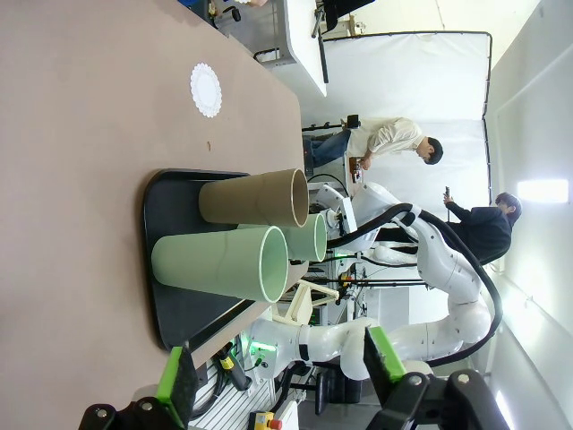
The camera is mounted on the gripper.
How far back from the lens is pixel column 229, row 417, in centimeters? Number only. 84
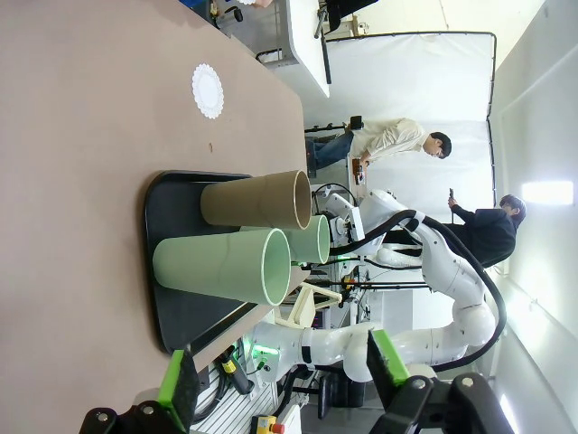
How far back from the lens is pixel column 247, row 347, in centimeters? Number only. 86
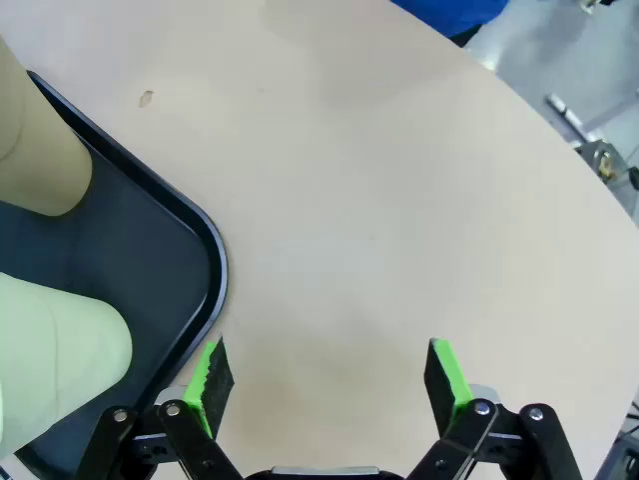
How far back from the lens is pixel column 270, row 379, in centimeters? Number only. 24
